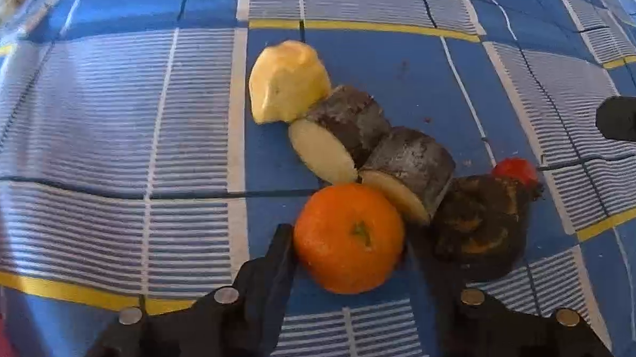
> From the camera, how far is the small pale fruit near (289, 80)? Reply in plain English.
Its depth is about 13.1 centimeters.
> is the cut chunk near (342, 128) over 2 centimeters wide
Yes.
> How much distance separates the camera from the cut chunk near (342, 128)? Reply in plain English.
Maybe 12.0 centimeters.
> How far from the small pale fruit near (289, 80) is the cut chunk near (342, 128)? Reply in plain English.
3.2 centimeters or so.
